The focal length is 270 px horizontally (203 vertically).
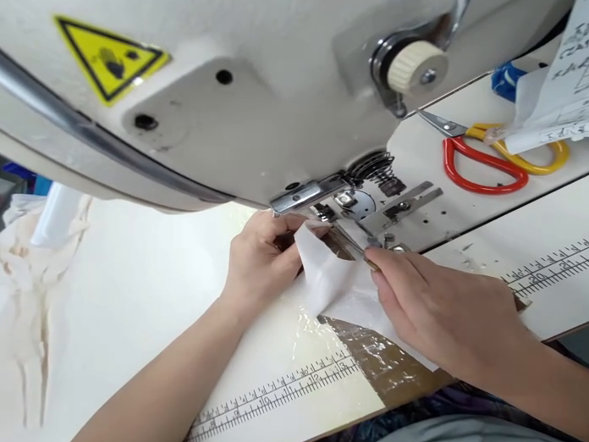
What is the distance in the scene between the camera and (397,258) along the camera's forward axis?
0.566ft

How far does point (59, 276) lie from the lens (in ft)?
1.392

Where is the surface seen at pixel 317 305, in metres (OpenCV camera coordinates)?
(0.021, 0.097, 0.229)

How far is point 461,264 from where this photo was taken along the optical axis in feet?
0.664

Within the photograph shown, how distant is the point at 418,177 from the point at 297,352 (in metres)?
0.247

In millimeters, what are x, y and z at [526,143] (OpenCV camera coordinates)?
(160, -71, 165)

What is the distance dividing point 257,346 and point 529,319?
226 millimetres

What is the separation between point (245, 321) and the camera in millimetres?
228

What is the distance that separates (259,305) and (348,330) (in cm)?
8.0

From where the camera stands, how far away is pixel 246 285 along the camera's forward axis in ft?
0.726

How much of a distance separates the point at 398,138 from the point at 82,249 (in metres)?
0.472

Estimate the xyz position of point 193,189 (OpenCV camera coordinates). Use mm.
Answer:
(-36, -15, 107)

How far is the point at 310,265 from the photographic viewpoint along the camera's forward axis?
22.4 cm

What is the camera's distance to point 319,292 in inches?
8.86

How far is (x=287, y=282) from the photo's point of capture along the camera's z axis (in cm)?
22.9

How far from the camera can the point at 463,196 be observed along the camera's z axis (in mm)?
227
